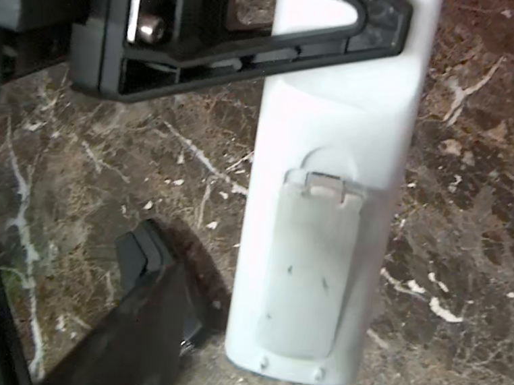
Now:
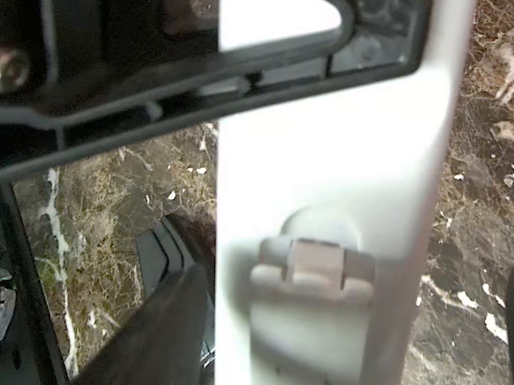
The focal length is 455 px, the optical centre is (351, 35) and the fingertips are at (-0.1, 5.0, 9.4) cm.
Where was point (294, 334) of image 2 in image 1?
[304, 238]
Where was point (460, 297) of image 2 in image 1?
[410, 284]
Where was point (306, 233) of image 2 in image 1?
[318, 168]
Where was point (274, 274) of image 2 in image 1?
[296, 190]
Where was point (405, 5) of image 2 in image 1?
[396, 11]
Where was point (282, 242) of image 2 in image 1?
[301, 173]
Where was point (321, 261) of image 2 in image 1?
[329, 183]
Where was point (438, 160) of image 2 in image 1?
[409, 127]
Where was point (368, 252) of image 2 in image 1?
[360, 182]
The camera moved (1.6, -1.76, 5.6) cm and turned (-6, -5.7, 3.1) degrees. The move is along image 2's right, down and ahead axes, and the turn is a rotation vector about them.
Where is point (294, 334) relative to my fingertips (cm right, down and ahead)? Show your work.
Same point in image 1: (304, 238)
Lens distortion: small
With the camera's turn undone = (304, 238) rotated by (6, 5.7, -3.1) degrees = (360, 183)
Shift in y = 183 - 334 = -151 px
Pixels from centre = 183 - 35 = 148 px
Depth = (focal length * move down - pixels from centre * move ahead) / shift = (455 * (-1.76) - 148 * 5.6) / (-151) = (-800.8 - 828.8) / (-151) = -1629.6 / (-151) = 10.8 cm
Right of the camera ≈ -1.4 cm
Down from the camera ≈ 6.6 cm
Offset = (right, down, depth) - fingertips = (-1.4, 6.6, 10.8) - (-0.1, 5.0, 9.4) = (-1.3, 1.6, 1.4) cm
Between the fingers? no
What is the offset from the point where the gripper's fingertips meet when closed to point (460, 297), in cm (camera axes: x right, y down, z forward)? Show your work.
Same point in image 1: (410, 284)
Lens distortion: small
With the camera's turn undone = (410, 284) rotated by (6, 5.7, -3.1) degrees = (465, 225)
Shift in y = 225 - 297 = -72 px
Pixels from centre = 225 - 35 = 190 px
Depth = (focal length * move down - pixels from centre * move ahead) / shift = (455 * (-1.76) - 190 * 5.6) / (-72) = (-800.8 - 1064) / (-72) = -1864.8 / (-72) = 25.9 cm
Right of the camera ≈ 6.2 cm
Down from the camera ≈ 14.0 cm
Offset = (right, down, depth) - fingertips = (6.2, 14.0, 25.9) - (-0.1, 5.0, 9.4) = (6.3, 9.0, 16.5) cm
Between the fingers? no
